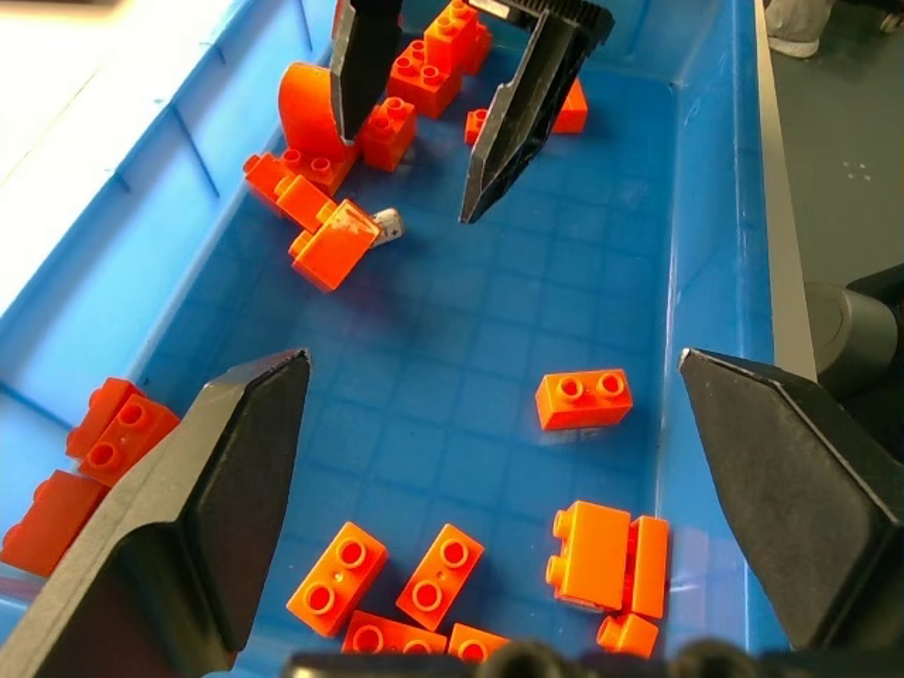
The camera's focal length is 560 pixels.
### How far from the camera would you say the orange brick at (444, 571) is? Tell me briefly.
The camera is 16.7cm from the orange brick at (444, 571).

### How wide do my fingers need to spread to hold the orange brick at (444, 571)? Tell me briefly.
I'd put it at 1.4cm.

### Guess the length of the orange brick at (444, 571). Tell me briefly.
It's about 2.8cm long.

